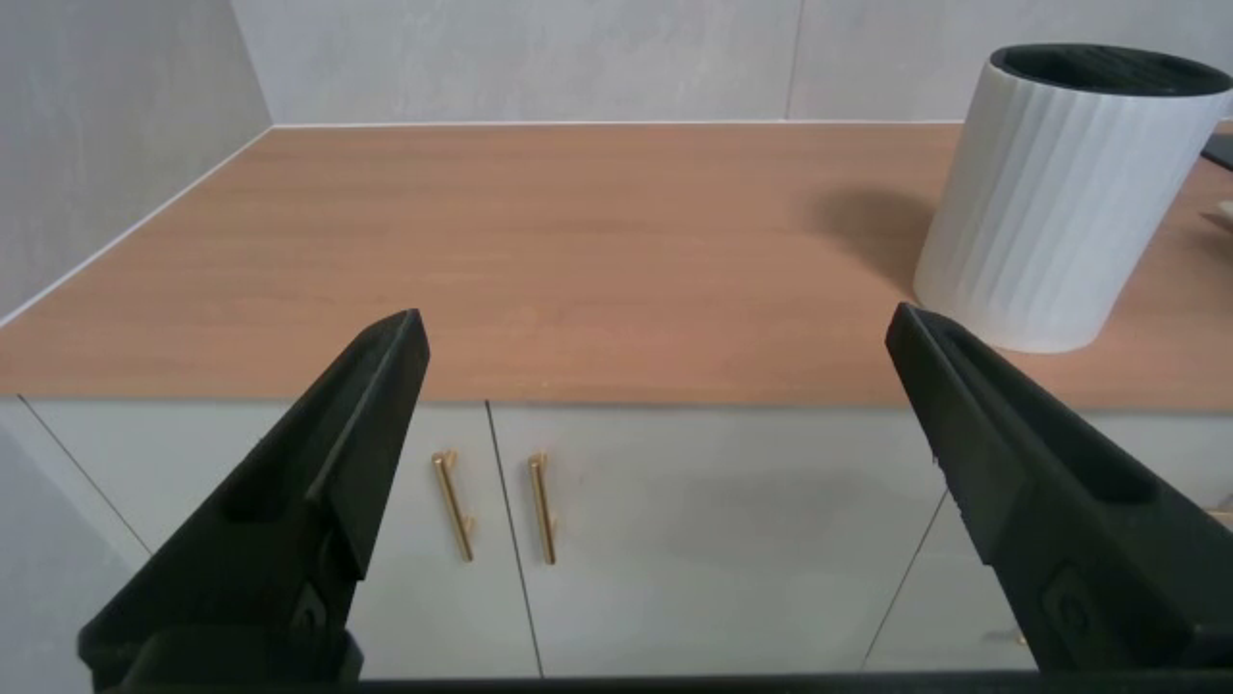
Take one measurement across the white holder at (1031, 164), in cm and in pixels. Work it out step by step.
Physical size ≈ 14.9 cm
Edge pixels: (964, 126), (1153, 234)
Apparent size = sqrt((1153 - 964)^2 + (234 - 126)^2) = 218 px
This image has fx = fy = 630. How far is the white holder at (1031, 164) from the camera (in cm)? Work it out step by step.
Distance from the camera = focal length * physical size / apparent size = 630 * 14.9 / 218 = 43.1 cm
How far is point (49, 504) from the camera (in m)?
0.572
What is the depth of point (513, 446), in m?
0.514
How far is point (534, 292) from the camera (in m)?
0.582
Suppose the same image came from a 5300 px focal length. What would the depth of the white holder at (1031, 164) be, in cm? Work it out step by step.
Distance from the camera = focal length * physical size / apparent size = 5300 * 14.9 / 218 = 362.2 cm
